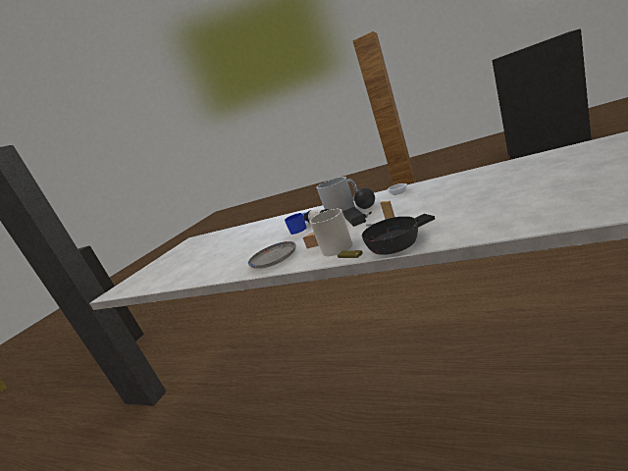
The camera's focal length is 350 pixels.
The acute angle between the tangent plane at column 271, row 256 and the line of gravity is 87°.
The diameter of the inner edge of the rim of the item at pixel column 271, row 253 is 5 in.
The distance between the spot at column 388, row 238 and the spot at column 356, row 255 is 3 in.
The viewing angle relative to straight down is 72°.
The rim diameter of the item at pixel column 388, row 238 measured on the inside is 5 in.
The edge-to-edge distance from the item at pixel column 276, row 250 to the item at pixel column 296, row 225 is 4 in.
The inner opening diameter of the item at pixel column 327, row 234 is 3 in.
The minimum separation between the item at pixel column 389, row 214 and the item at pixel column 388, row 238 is 2 in.
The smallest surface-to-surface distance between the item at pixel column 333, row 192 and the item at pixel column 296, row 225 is 3 in.
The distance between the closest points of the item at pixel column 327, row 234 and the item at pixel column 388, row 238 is 2 in.
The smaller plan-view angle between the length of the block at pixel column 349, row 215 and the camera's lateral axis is 82°.
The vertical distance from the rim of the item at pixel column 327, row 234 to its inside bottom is 3 in.
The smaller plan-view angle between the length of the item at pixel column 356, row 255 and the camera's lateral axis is 39°.
